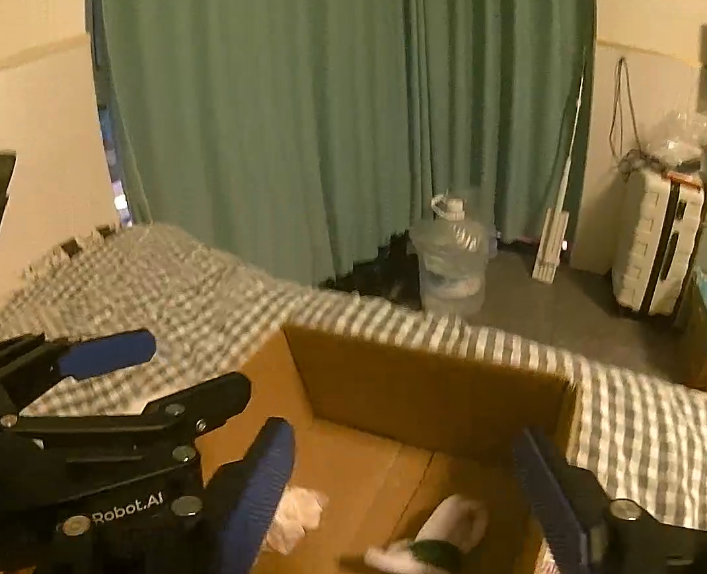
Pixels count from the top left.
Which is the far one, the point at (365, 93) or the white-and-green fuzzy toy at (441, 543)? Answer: The point at (365, 93)
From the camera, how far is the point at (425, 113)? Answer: 1.93 m
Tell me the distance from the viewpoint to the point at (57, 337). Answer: 0.46 m
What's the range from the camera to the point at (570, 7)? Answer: 1.36 m
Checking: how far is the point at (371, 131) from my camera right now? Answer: 1.74 m
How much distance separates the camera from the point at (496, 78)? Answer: 1.71 m
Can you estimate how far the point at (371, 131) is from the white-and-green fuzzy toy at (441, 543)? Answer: 1.75 m
